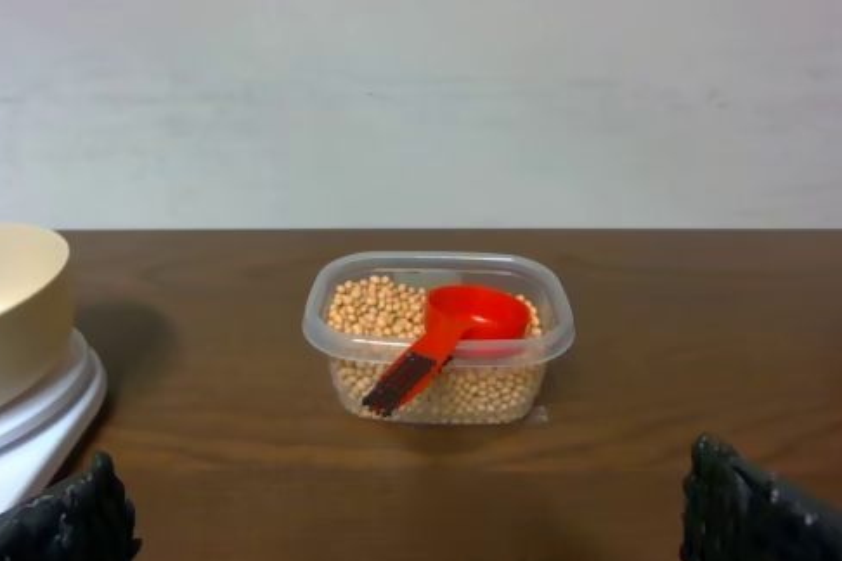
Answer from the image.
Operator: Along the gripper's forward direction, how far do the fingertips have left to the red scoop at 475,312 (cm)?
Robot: 24.1 centimetres
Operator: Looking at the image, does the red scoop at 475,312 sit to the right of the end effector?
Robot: Yes
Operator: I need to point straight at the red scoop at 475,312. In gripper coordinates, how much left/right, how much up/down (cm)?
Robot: 4.8 centimetres right, then 7.4 centimetres down
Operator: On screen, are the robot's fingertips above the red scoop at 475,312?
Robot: No
